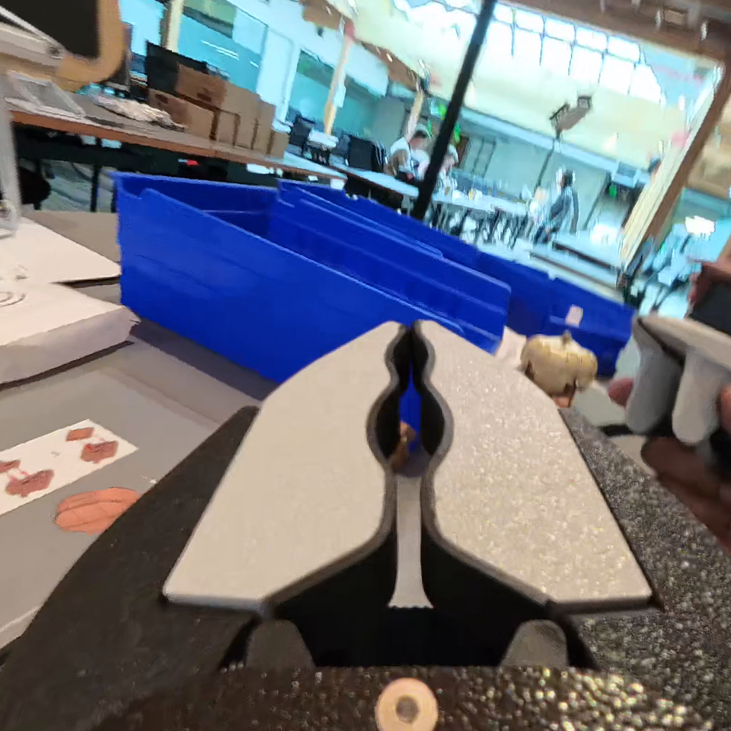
**Estimate how far the surface at 490,262 lies from the surface at 92,120 in the physical scene.**
1.538 m

**I'm trying to tell which is farther from the camera, the surface at 490,262 or the surface at 105,336.**
the surface at 490,262

**Tell me the distance from the viewpoint to the surface at 140,395.**
0.323 m

**Quick one: depth of the surface at 92,120?**
1.790 m

**Of the surface at 630,286 and the surface at 511,552, which one is farther from the camera?**
the surface at 630,286

**What's the distance to the surface at 315,574 from the camera position?**
0.066 m

**Say how far the surface at 315,574 is from the surface at 105,336.**
0.329 m

**Find the distance between the surface at 511,552 and the surface at 630,286.**
4.515 m

